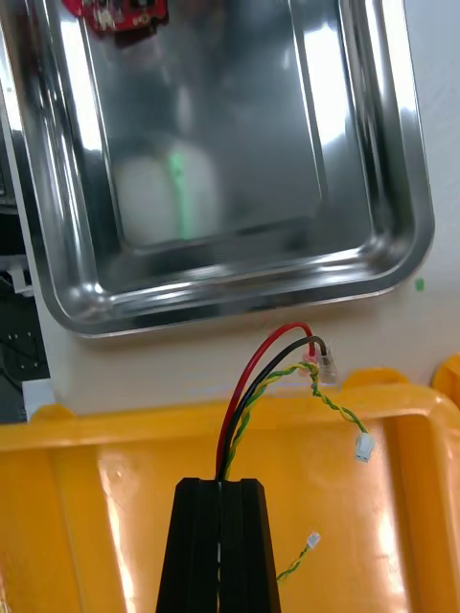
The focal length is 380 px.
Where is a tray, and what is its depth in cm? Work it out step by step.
Location: (402, 239)
Endpoints: (29, 172), (419, 115)
Size in pixels = sqrt((419 - 29)^2 + (172 - 115)^2) = 394 px
Real size: about 25.2 cm
Depth = focal length * real size / size in pixels = 380 * 25.2 / 394 = 24.3 cm
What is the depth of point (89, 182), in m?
0.285
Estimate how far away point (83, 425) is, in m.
0.231
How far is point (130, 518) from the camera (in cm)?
30.1
